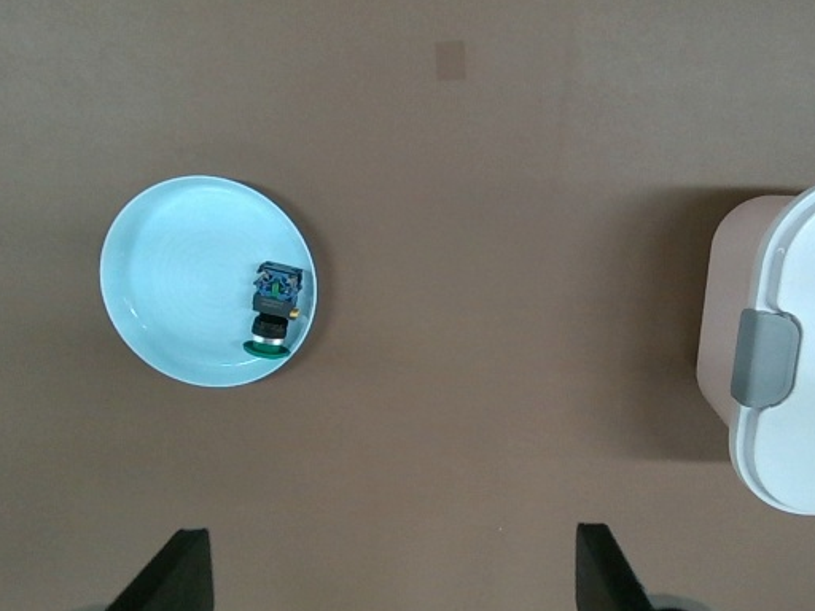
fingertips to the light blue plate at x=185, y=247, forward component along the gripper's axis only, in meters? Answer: The approach-axis offset between the TCP and the light blue plate is 0.379 meters.
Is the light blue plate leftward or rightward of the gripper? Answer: To bring the tool in line with the light blue plate, nudge it left.
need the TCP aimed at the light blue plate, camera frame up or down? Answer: Aiming the end effector at the light blue plate requires, in the camera image, a move up.
